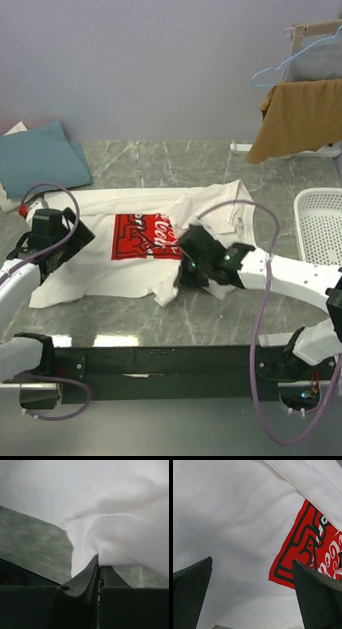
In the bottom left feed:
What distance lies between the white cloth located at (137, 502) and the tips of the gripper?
7.0 cm
